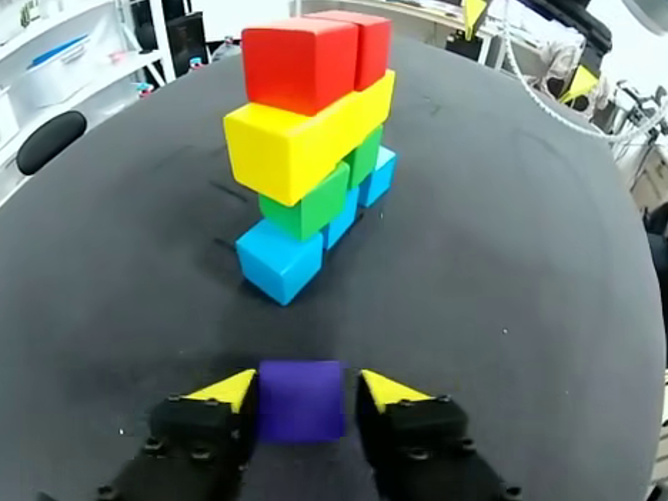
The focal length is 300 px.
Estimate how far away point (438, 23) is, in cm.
195.1
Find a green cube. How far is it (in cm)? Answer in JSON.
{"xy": [301, 219], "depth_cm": 12.2}
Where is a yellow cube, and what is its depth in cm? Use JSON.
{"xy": [283, 150], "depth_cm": 9.2}
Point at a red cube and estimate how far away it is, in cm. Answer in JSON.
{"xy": [299, 60], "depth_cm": 7.9}
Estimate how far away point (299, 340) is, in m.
0.142
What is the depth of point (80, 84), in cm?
86.0
